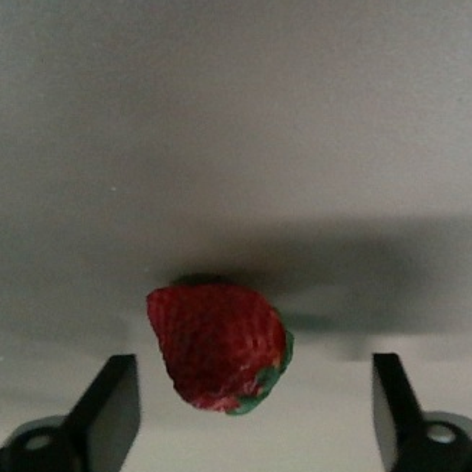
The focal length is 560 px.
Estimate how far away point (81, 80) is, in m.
0.114
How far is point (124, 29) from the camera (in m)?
0.108
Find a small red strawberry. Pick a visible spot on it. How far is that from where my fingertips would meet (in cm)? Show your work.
Where the fingertips would meet: pixel (255, 375), depth ≈ 16.4 cm
Small red strawberry: pixel (223, 337), depth ≈ 13.4 cm
Forward = object depth − fingertip depth = 13.4 − 16.4 = -3.0 cm
Right of the fingertips ≈ -0.6 cm
Down from the fingertips ≈ -2.0 cm
Straight-line distance = √(forward² + right² + down²) = √((-3.0)² + (-0.6)² + (-2.0)²) = 3.7 cm
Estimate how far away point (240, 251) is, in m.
0.144
